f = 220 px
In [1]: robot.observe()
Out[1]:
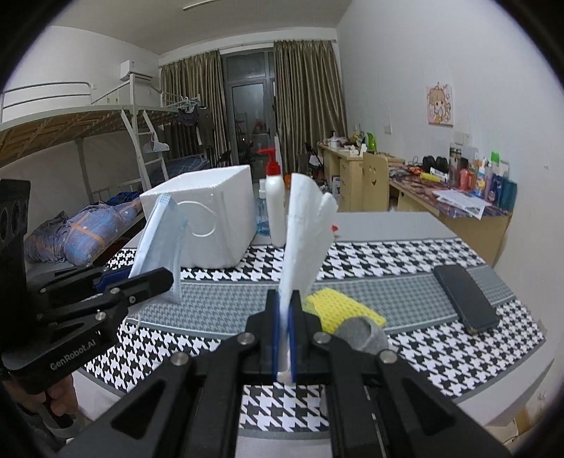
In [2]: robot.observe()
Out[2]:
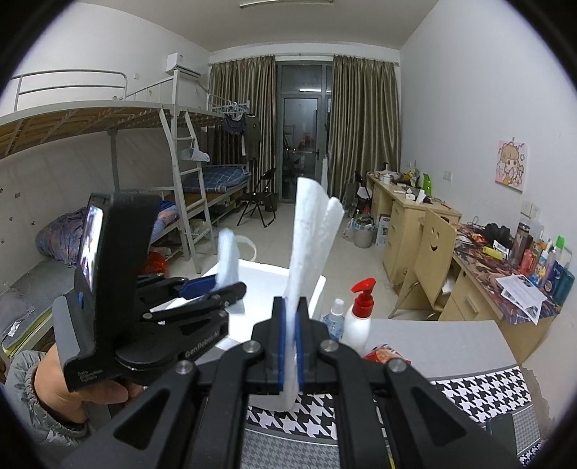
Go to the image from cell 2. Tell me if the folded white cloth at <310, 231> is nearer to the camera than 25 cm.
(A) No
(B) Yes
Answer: B
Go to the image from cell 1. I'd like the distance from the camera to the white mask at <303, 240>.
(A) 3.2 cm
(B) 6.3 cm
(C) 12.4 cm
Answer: C
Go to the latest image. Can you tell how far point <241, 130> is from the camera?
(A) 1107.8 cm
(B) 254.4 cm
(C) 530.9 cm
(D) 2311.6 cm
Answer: B
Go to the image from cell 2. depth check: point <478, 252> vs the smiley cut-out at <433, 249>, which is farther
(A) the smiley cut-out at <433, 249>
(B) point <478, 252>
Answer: A
